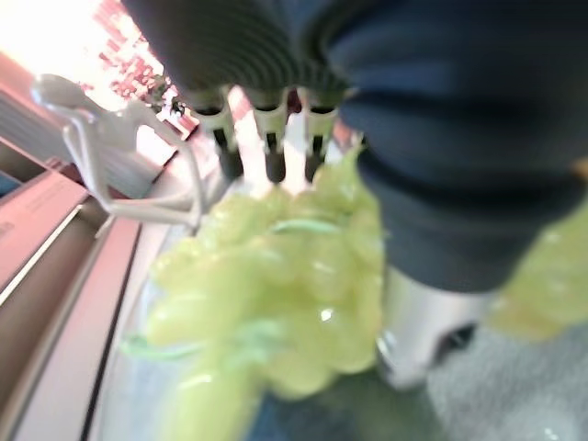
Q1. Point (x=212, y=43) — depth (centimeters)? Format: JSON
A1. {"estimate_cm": 7.1}

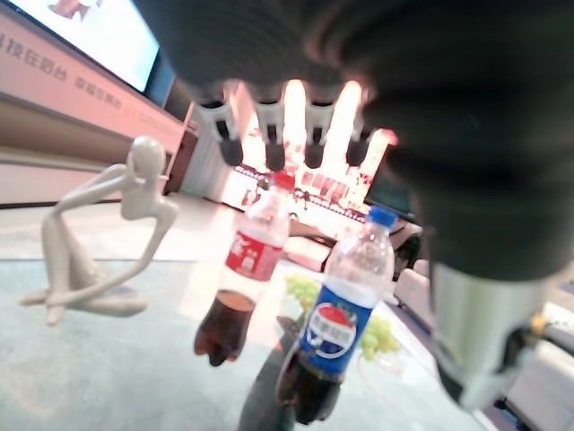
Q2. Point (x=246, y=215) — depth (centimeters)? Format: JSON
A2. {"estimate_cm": 31.1}

